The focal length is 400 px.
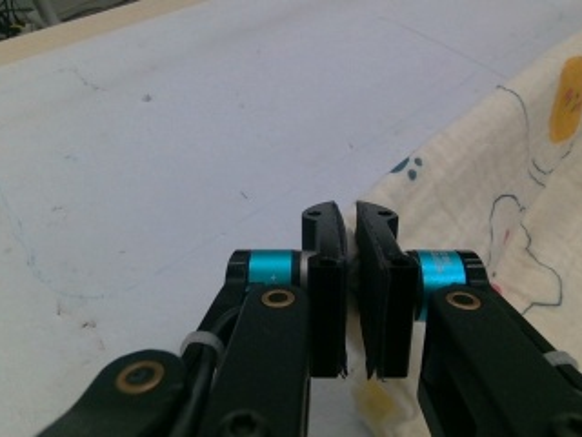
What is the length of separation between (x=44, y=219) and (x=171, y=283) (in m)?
0.073

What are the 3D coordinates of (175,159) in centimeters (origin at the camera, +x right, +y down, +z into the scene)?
(-6.1, -3.1, 21.1)

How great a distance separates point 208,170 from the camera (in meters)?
0.206

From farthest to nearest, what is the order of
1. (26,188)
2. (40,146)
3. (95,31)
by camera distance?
(95,31) → (40,146) → (26,188)

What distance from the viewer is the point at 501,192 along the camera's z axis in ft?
0.535

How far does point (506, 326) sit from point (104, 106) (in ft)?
0.810

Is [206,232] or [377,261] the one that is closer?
[377,261]

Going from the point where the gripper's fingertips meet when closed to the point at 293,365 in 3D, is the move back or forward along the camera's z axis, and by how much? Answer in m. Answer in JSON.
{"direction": "back", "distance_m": 0.057}

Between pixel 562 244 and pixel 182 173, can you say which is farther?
pixel 182 173

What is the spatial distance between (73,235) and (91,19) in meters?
0.219

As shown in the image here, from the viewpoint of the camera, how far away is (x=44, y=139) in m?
0.221

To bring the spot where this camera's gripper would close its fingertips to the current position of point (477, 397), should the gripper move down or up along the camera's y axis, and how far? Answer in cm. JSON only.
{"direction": "down", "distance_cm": 1.8}

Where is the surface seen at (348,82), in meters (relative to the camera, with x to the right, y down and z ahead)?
(0.038, -0.089, 0.255)

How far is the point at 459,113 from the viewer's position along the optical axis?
0.235 metres

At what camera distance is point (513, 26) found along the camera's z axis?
0.305m

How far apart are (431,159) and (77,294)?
14.5cm

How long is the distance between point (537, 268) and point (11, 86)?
31.4 cm

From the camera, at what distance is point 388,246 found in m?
0.083

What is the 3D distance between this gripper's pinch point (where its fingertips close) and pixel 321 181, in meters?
0.092

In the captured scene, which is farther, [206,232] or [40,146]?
[40,146]

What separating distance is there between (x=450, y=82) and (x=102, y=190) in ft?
0.723

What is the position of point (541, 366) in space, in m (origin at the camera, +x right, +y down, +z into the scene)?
(0.034, 0.020, 0.053)

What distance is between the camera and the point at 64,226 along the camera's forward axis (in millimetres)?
183

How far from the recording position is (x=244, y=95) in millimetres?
247

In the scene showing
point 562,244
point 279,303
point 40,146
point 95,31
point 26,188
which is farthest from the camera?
point 95,31

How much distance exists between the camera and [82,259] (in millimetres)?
171

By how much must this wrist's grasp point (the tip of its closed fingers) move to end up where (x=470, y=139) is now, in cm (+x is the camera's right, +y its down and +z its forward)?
(4.8, -3.4, 2.3)
